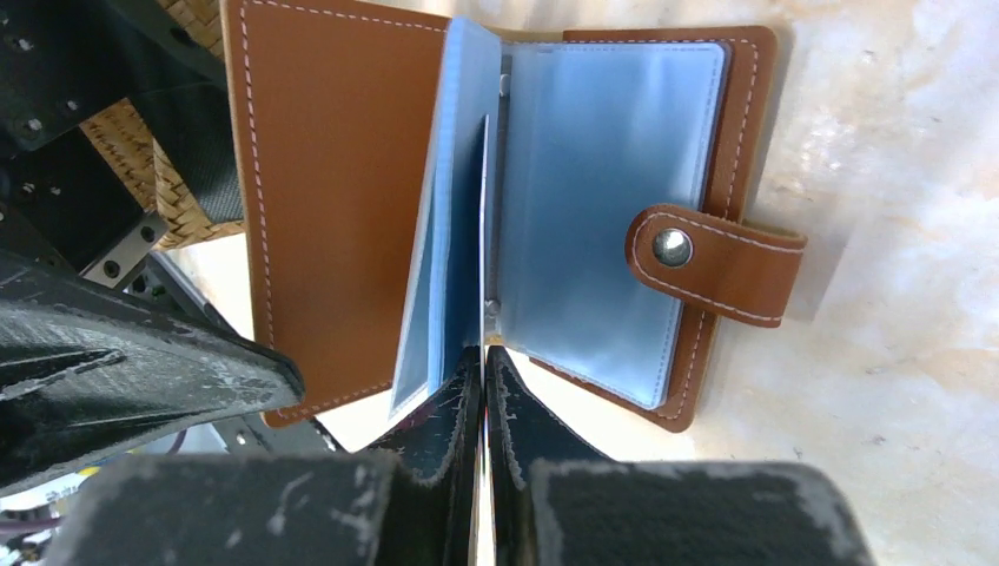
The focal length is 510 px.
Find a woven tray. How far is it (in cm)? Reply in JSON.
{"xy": [116, 130], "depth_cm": 19.4}
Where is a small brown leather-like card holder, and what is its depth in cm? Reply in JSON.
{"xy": [574, 124], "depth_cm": 14.1}
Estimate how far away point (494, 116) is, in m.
0.134
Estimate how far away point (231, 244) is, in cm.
34.0
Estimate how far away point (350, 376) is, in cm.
14.7
